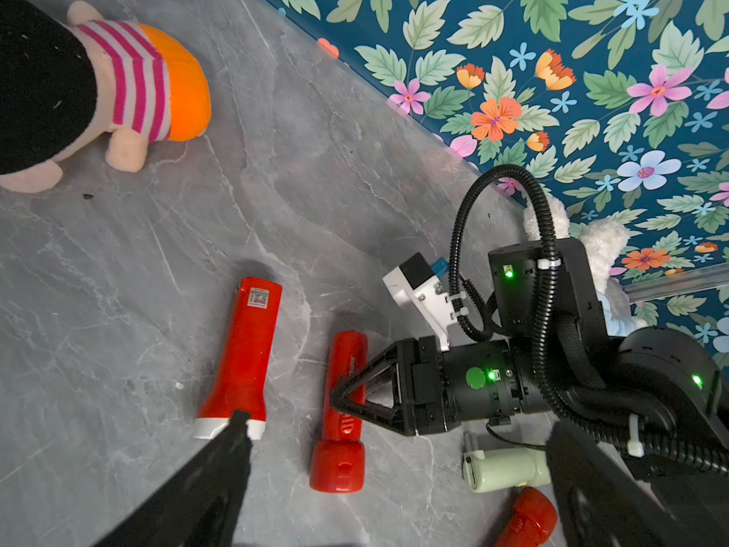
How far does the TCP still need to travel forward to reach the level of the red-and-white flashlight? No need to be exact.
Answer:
About 13 cm.
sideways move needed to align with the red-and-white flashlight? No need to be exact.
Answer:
Left 12 cm.
